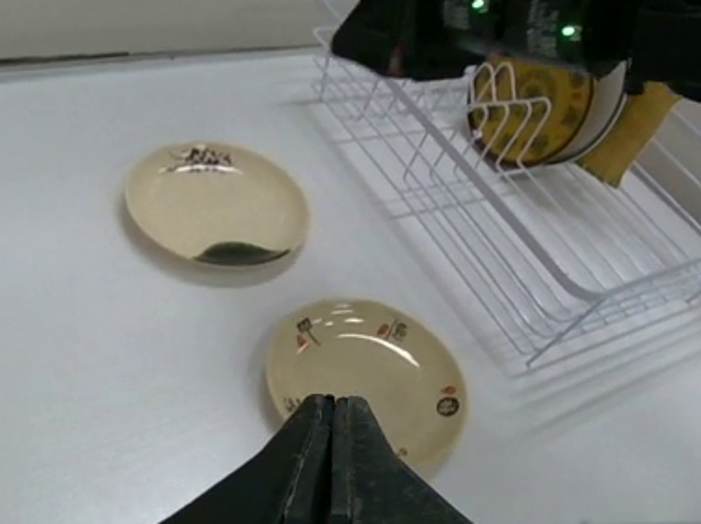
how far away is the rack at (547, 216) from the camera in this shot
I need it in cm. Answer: approximately 75.7 cm
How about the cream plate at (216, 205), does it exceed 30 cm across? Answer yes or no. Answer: no
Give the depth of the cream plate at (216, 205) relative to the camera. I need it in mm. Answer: approximately 614 mm
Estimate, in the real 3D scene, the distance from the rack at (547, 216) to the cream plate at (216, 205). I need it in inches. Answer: approximately 13.7 in
